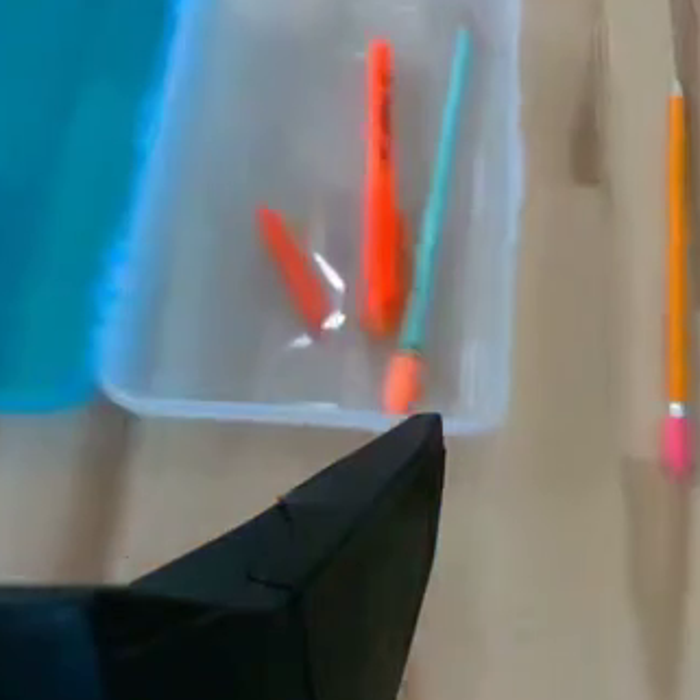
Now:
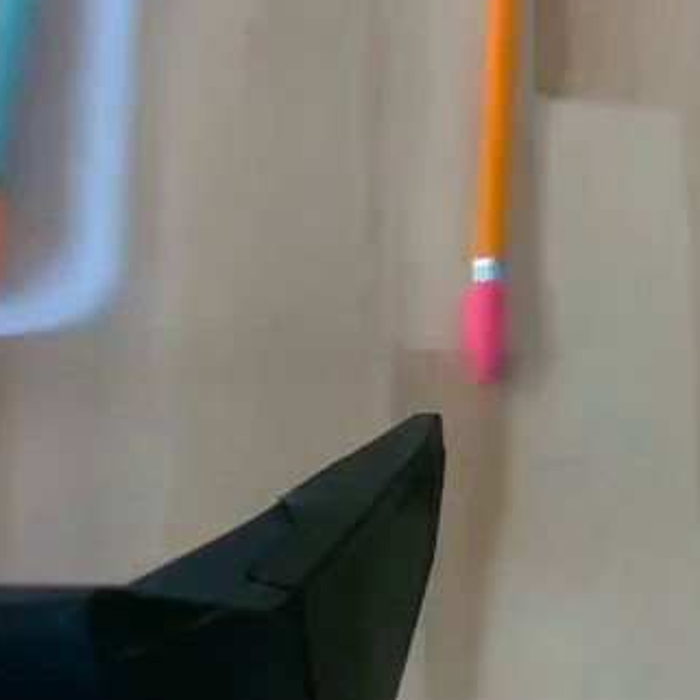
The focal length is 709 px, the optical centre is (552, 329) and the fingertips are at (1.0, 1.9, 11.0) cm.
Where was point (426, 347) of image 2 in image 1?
[642, 457]
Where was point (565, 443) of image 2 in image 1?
out of view
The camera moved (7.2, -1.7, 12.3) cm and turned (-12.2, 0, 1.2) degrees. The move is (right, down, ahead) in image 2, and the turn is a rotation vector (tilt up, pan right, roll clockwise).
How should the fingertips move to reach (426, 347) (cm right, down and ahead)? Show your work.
Match in image 1: (642, 457)
Lens distortion: small
Without the rotation = (642, 457) rotated by (12.2, 0, -1.2) degrees = (642, 303)
Parallax in x = 642 - 426 = 216 px
Pixels from centre = 642 - 552 = 90 px
Depth = (focal length * move right - pixels from centre * move ahead) / parallax = (709 * 7.2 - 90 * 12.3) / 216 = (5104.8 - 1107) / 216 = 3997.8 / 216 = 18.5 cm
Right of the camera = (x - centre x) * depth / focal length = (426 - 552) * 18.5 / 709 = -3.3 cm
Down from the camera = (y - centre y) * depth / focal length = (347 - 329) * 18.5 / 709 = 0.5 cm
Offset = (right, down, depth) - fingertips = (-3.3, 0.5, 18.5) - (1.0, 1.9, 11.0) = (-4.3, -1.4, 7.5) cm
Between the fingers? no
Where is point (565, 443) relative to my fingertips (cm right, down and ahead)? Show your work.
Match in image 1: out of view, so can't triangulate
Depth by eye: about 19.0 cm
Right of the camera = (x - centre x) * depth / focal length = (565 - 552) * 19.0 / 709 = 0.3 cm
Down from the camera = (y - centre y) * depth / focal length = (443 - 329) * 19.0 / 709 = 3.1 cm
Offset = (right, down, depth) - fingertips = (0.3, 3.1, 19.0) - (1.0, 1.9, 11.0) = (-0.7, 1.2, 8.0) cm
Between the fingers? no
